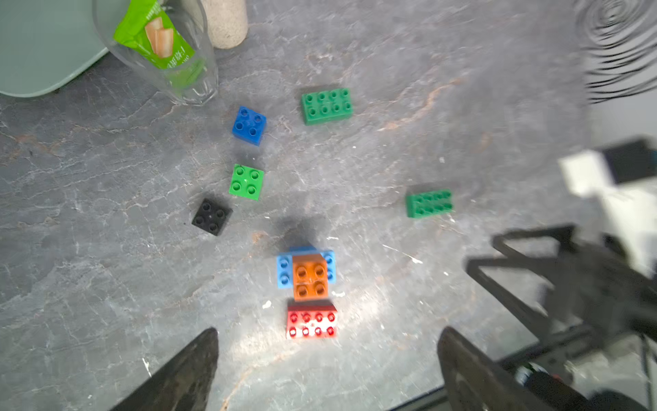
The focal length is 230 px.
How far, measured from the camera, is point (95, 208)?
255 mm

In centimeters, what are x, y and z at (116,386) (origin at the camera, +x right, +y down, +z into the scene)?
(-23.6, 18.8, 25.8)

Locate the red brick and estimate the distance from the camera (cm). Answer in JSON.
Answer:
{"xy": [312, 324], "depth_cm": 29.0}

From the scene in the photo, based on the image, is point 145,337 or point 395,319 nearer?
point 145,337

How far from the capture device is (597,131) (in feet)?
1.429

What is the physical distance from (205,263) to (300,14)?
329mm

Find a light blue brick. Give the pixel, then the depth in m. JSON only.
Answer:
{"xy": [284, 273], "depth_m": 0.245}

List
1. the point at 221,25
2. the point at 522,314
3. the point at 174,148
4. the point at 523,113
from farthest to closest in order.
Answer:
1. the point at 523,113
2. the point at 174,148
3. the point at 221,25
4. the point at 522,314

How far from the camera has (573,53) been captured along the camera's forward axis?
0.424 metres

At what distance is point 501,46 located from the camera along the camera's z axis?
386 millimetres

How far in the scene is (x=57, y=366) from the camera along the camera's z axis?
246 mm

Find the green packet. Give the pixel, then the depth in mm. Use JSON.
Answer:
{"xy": [153, 35], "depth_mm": 212}

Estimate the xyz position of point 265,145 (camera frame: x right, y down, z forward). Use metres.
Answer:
(-0.078, -0.076, 0.298)

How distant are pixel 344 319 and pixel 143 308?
245 millimetres

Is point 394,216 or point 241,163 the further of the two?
point 394,216

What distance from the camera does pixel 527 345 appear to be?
0.393 metres

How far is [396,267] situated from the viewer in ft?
1.109

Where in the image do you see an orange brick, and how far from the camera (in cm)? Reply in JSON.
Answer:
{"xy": [310, 278], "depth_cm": 21.2}

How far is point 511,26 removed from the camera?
0.391 m

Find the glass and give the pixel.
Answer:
[199, 81]

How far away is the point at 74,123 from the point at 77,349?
0.232 m

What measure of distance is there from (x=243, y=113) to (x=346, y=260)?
0.719 ft
